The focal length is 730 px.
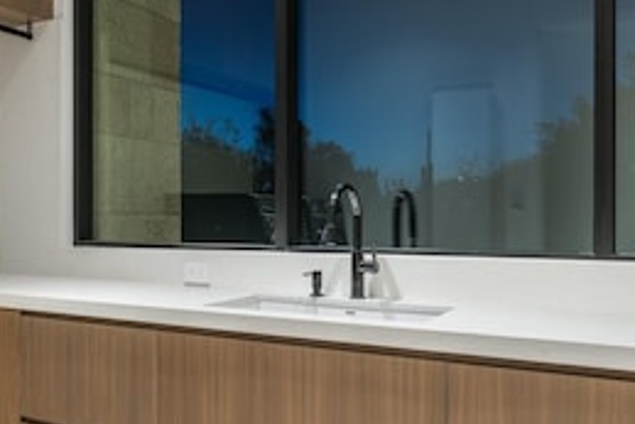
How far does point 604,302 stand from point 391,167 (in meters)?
1.32

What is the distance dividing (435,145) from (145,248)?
1398 mm

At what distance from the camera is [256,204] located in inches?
115

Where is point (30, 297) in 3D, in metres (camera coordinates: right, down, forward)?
(-0.95, 0.28, 2.28)

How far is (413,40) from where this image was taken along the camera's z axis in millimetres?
3596

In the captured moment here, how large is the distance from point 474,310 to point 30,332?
1392 millimetres

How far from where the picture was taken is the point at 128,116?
3.20 meters

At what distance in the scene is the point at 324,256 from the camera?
2.60 meters

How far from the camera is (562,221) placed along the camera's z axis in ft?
10.2

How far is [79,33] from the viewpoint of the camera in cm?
306

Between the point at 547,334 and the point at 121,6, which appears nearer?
the point at 547,334

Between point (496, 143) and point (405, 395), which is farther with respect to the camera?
point (496, 143)

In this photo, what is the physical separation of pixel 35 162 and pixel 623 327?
92.7 inches

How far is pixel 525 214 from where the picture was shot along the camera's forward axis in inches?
126

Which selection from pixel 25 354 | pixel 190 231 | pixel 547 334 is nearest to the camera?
pixel 547 334

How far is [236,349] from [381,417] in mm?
426

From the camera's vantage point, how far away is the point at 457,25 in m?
3.60

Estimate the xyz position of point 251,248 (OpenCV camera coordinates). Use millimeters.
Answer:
(-258, 136, 2693)

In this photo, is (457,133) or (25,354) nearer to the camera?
(25,354)

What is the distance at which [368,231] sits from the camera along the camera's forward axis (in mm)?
3078

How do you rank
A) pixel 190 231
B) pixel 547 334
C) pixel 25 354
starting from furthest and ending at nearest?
pixel 190 231 > pixel 25 354 > pixel 547 334

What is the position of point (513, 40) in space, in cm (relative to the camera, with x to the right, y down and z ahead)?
(81, -74, 331)

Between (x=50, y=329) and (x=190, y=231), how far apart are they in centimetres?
90
